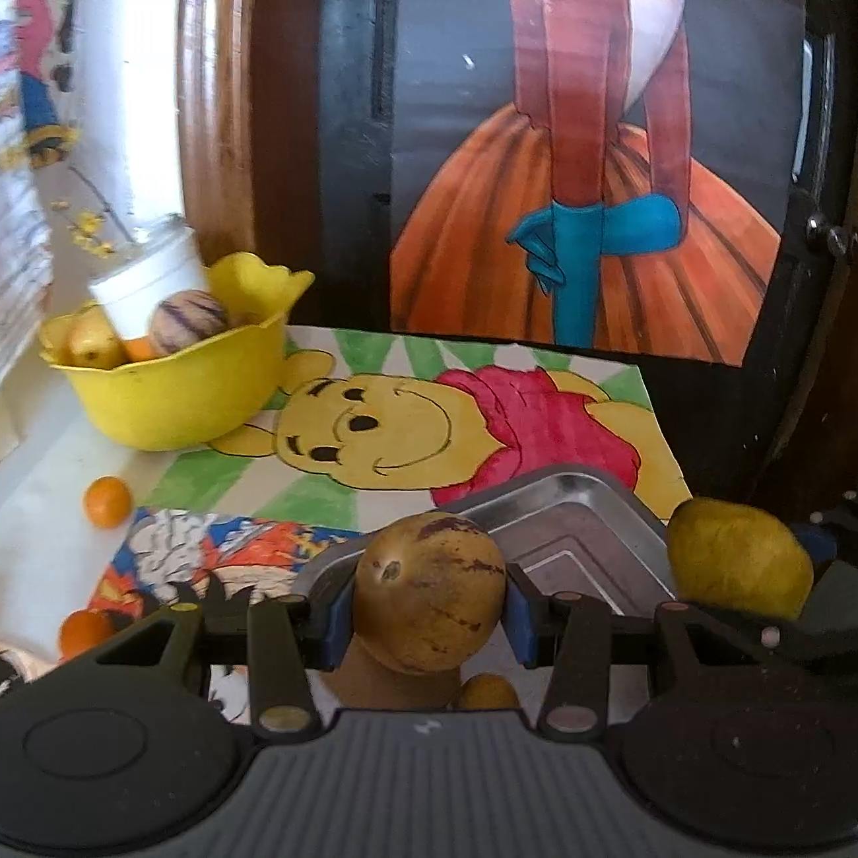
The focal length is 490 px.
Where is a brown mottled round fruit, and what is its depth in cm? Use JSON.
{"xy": [429, 576], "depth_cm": 12.3}
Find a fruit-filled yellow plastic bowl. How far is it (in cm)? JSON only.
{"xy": [187, 397], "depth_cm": 28.5}
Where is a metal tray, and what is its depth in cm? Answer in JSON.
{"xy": [573, 525], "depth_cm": 27.7}
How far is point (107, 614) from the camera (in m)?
0.219
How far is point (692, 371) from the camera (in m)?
0.720
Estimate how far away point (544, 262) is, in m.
0.628
